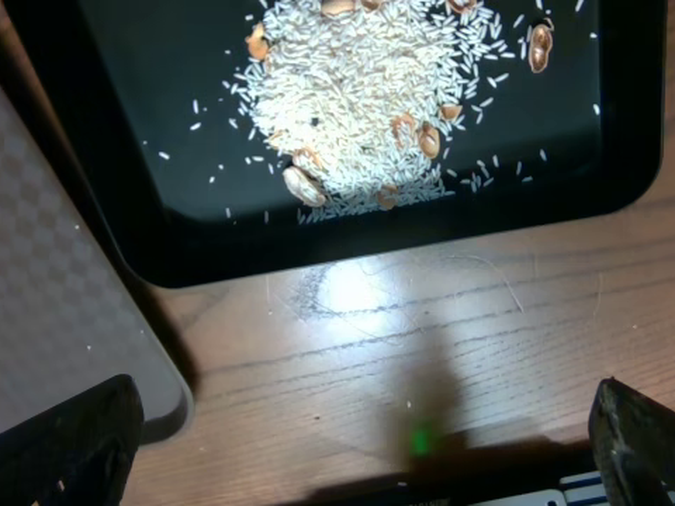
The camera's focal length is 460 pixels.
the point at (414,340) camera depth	30 centimetres
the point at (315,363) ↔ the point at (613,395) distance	25 centimetres
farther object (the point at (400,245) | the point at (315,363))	the point at (315,363)
